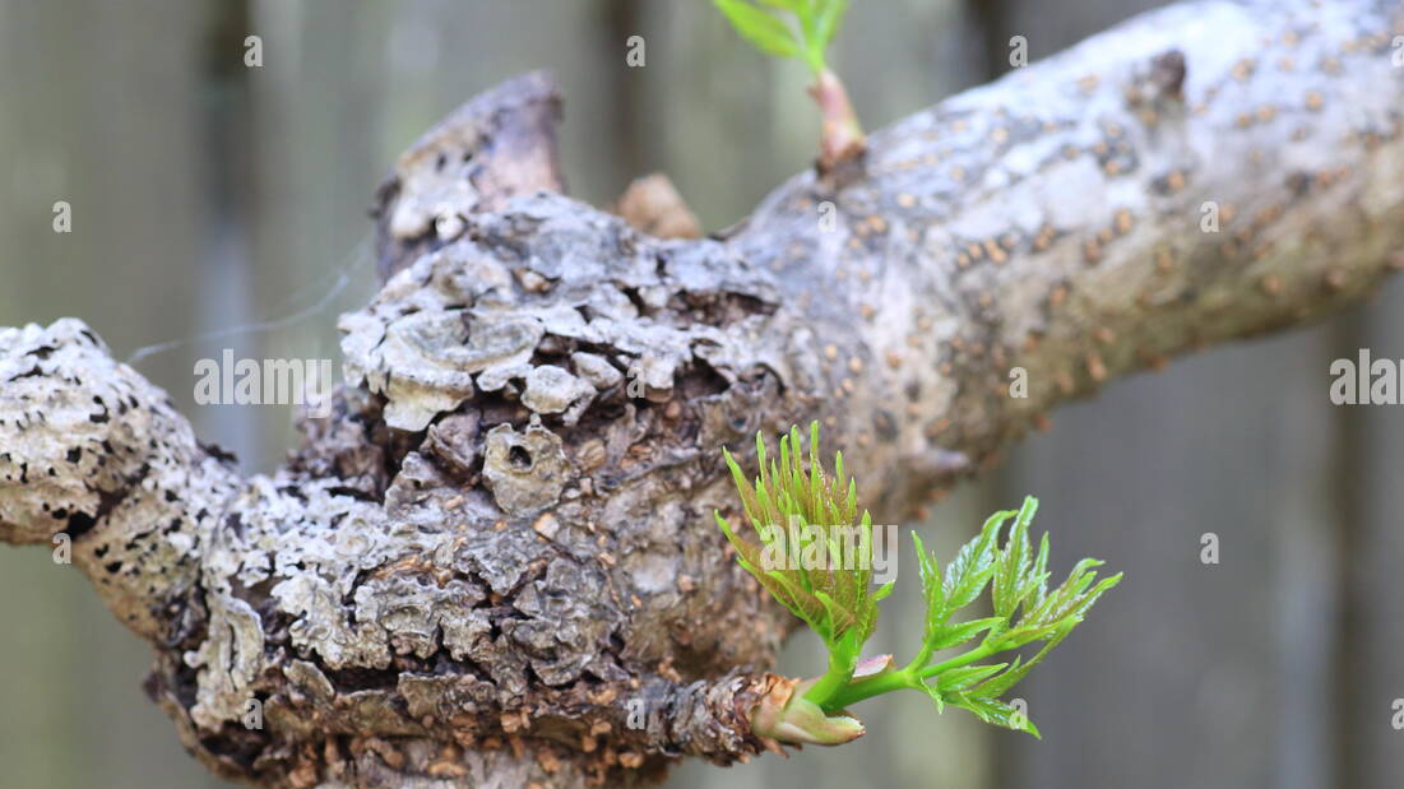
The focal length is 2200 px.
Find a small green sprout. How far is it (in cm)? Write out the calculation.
Pixel: (856, 599)
Endpoints: (719, 525), (1048, 651)
Size in pixels = √((1048 - 719)² + (651 - 525)²) = 352 px
True size ≈ 5.0 cm
Distance = focal length × true size / size in pixels = 2200 × 5.0 / 352 = 31.2 cm
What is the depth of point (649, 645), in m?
0.359
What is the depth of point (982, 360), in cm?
42.1
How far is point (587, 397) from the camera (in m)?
0.351
